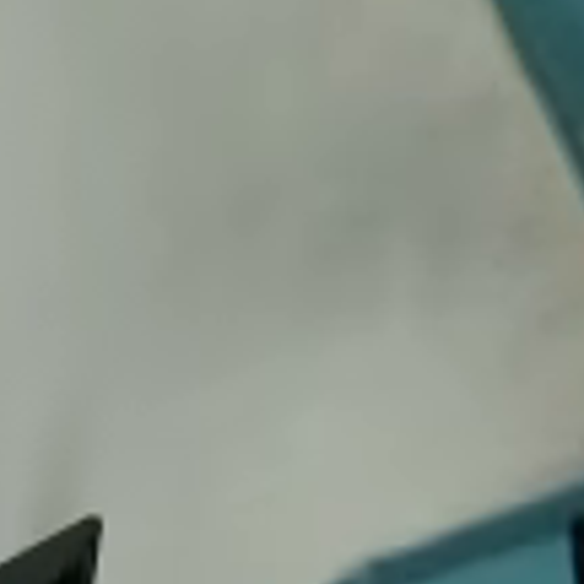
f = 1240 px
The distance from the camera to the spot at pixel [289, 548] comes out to 27.3 cm.
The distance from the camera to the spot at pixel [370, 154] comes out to 22.8 cm.
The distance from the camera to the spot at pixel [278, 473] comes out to 26.7 cm.
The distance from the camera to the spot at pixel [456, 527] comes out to 24.4 cm.
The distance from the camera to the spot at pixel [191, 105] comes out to 25.1 cm.
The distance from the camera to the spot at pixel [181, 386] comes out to 27.7 cm.
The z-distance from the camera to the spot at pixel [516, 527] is 23.6 cm.
